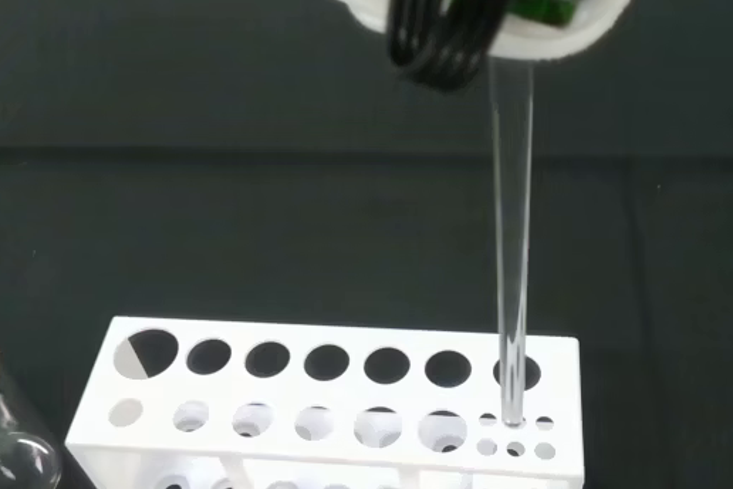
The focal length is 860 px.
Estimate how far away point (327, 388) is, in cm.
40.2
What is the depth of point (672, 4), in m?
0.729
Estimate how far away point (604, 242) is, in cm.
56.6
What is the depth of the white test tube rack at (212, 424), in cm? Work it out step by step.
True size ≈ 23.0 cm
Opposite edges: (72, 452), (583, 476)
Apparent size = sqrt((583 - 72)^2 + (476 - 452)^2) = 512 px
Depth = focal length * true size / apparent size = 860 * 23.0 / 512 = 38.6 cm
